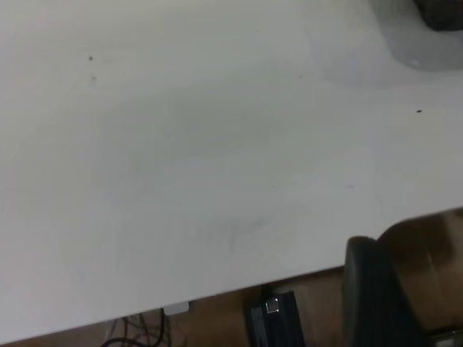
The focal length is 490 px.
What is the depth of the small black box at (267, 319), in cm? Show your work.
Real span: about 12.0 cm
Edges: (245, 319), (299, 319)
Span in pixels = 299 - 245 = 54 px
Depth = focal length * real span / span in pixels = 490 * 12.0 / 54 = 108.9 cm
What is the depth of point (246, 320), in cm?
111.7
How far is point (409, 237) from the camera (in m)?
1.166
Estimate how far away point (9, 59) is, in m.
0.454
